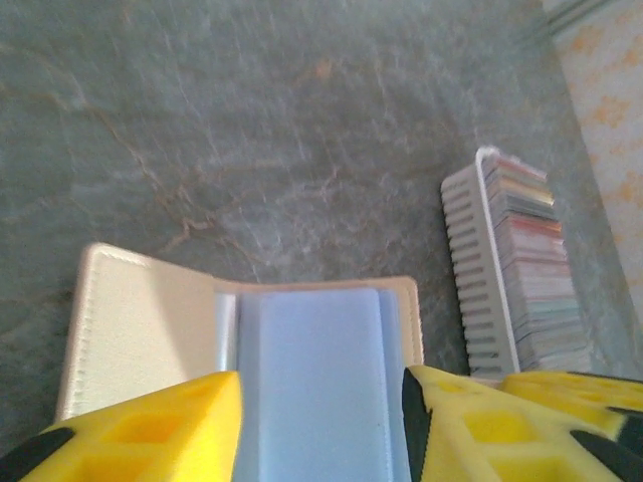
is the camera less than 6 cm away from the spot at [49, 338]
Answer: No
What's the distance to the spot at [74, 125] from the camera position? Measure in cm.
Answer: 16.0 cm
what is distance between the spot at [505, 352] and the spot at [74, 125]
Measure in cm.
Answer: 26.8 cm
